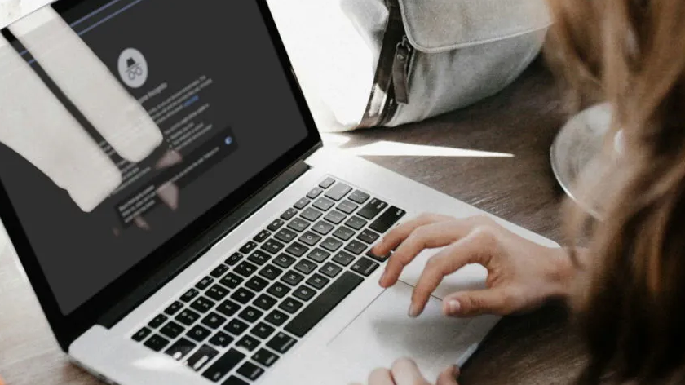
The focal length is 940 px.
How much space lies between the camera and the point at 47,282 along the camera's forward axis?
722 millimetres

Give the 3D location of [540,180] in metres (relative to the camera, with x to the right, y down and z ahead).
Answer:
(0.20, -0.01, 0.98)

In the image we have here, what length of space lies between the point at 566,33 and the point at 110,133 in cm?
37

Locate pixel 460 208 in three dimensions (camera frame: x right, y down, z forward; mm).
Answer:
(114, 15, 913)

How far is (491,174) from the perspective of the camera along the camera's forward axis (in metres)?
0.99

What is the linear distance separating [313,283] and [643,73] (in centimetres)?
33

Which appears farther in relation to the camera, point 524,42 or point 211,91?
point 524,42

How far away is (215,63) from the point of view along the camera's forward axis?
853 millimetres

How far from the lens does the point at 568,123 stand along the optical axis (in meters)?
1.04

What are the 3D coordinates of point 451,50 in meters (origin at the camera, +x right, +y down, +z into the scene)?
(0.11, -0.15, 0.99)

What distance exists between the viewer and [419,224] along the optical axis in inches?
33.3

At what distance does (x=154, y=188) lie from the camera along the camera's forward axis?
31.6 inches

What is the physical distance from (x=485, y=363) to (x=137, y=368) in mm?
279

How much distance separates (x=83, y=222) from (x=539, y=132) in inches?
21.1

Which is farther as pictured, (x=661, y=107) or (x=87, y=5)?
(x=87, y=5)

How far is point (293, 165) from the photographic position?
0.93 m

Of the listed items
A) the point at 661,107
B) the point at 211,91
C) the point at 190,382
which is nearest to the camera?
the point at 661,107

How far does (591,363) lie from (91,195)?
16.0 inches

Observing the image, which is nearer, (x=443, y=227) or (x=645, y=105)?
(x=645, y=105)

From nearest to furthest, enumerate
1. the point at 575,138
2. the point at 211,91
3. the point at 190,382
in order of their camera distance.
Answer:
the point at 190,382, the point at 211,91, the point at 575,138

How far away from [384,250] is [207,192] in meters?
0.17

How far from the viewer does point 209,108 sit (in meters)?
0.85

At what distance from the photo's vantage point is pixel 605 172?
69cm
